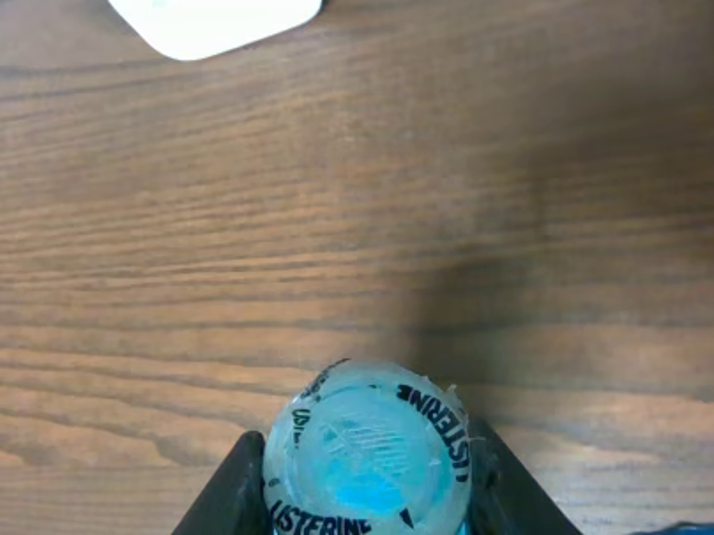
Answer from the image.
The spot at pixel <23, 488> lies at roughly 28 centimetres from the camera.
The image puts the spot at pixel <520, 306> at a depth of 22 centimetres.
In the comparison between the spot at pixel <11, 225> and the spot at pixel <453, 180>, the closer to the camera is the spot at pixel <453, 180>.
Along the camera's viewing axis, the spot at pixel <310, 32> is 27 centimetres out.
